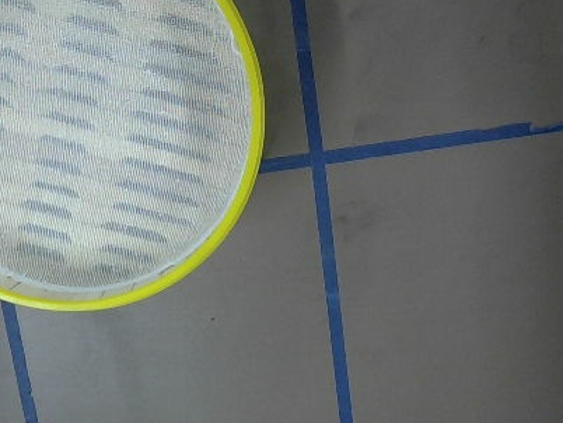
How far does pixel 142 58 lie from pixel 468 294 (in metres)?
0.294

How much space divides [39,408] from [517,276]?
1.239 feet

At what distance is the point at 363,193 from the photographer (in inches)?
18.75

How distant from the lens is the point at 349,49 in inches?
18.06

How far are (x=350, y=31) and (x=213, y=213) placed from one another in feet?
0.568

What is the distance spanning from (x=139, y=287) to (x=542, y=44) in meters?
0.325

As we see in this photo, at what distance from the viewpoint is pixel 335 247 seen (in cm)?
48.2

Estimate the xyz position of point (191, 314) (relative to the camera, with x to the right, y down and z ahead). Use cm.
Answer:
(-6.8, 7.8, 48.4)

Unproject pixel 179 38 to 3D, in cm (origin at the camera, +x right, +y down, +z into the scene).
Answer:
(-5.7, -9.7, 36.3)

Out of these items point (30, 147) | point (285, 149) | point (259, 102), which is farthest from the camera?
point (285, 149)

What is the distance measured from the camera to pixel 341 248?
1.582ft

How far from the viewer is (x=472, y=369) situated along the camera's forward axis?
19.80 inches

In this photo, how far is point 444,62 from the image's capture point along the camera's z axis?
464 mm

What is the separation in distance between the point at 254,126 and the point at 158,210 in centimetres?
7.8

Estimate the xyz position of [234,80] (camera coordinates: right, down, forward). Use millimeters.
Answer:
(-26, -74, 364)

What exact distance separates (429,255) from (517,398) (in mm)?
135

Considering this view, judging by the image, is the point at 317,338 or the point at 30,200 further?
the point at 317,338

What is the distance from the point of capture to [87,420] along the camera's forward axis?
1.620ft

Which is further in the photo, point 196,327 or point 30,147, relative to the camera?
point 196,327

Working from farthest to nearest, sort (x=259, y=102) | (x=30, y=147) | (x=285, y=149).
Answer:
(x=285, y=149)
(x=30, y=147)
(x=259, y=102)

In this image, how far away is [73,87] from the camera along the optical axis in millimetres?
371

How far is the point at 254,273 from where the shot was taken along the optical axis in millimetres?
482

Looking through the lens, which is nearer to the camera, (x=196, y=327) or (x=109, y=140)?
(x=109, y=140)
